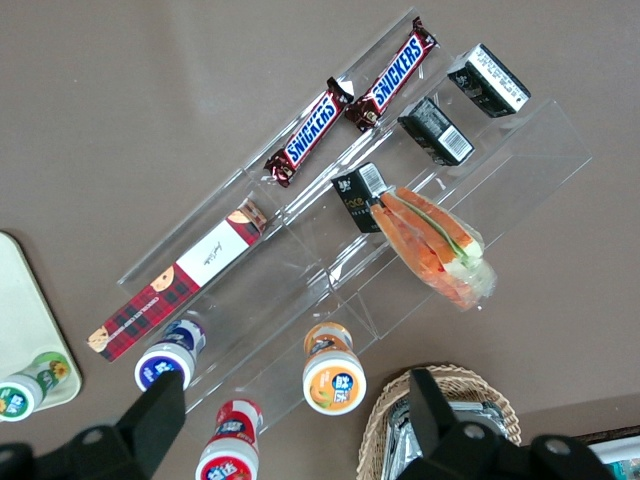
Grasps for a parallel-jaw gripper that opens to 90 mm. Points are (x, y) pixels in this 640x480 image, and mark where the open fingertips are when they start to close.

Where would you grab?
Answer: [[410, 162], [454, 106]]

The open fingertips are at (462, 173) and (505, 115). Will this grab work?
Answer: No

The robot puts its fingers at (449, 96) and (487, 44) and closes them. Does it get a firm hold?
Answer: Yes

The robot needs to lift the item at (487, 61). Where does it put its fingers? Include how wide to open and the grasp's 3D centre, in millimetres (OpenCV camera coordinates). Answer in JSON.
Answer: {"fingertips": [[466, 116], [503, 55]], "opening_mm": 71, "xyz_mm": [168, -161, 400]}

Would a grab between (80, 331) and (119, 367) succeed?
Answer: No

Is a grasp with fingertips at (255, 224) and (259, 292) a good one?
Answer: No

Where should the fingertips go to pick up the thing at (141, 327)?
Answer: [[162, 261], [199, 300]]

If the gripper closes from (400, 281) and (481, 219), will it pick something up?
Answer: Yes

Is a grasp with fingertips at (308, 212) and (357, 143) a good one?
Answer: No

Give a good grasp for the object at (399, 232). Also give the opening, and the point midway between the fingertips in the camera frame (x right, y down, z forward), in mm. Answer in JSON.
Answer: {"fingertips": [[413, 290], [474, 213]], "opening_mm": 78, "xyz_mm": [96, 10, 311]}

